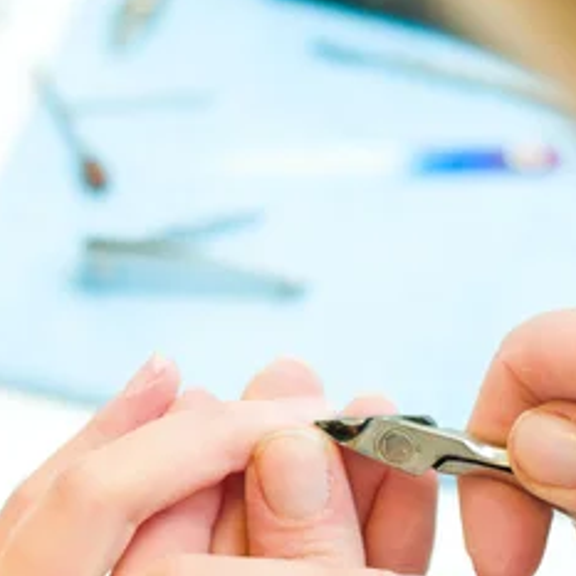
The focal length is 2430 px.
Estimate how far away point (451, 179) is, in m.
0.94
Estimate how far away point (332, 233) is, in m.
0.91
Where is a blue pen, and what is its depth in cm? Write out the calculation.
Pixel: (391, 161)
Opposite edges: (223, 161), (559, 159)
Apparent size = sqrt((559 - 223)^2 + (161 - 159)^2) = 336 px
Real size ≈ 13.0 cm
Depth = focal length * real size / apparent size = 2430 * 13.0 / 336 = 94.0 cm
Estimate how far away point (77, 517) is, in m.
0.68
